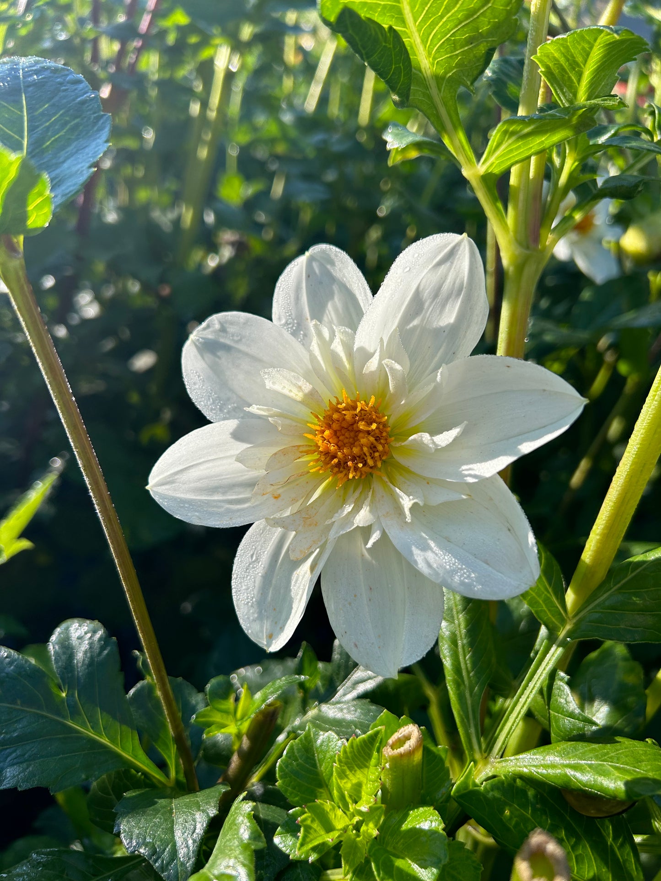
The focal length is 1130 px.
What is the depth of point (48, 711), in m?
0.265
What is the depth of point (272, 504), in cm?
26.2
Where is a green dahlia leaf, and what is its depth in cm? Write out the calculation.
Position in the image: (538, 132)
Endpoints: (480, 160), (619, 98)
Span in pixels = √((619 − 480)² + (160 − 98)²) = 152 px
Actual span ≈ 3.2 cm
Distance = focal length × actual span / span in pixels = 1130 × 3.2 / 152 = 23.8 cm
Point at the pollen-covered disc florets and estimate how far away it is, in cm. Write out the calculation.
Position in the image: (350, 438)
Endpoints: (333, 476), (373, 395)
Span in pixels = √((373 − 333)² + (476 − 395)²) = 90 px
Actual span ≈ 2.2 cm
Distance = focal length × actual span / span in pixels = 1130 × 2.2 / 90 = 27.6 cm
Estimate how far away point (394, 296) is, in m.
0.256
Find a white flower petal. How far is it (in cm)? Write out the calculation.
Position in the image: (492, 417)
Endpoints: (398, 459), (567, 383)
Span in pixels = √((567 − 398)² + (459 − 383)²) = 185 px
Actual span ≈ 4.0 cm
Distance = focal length × actual span / span in pixels = 1130 × 4.0 / 185 = 24.4 cm
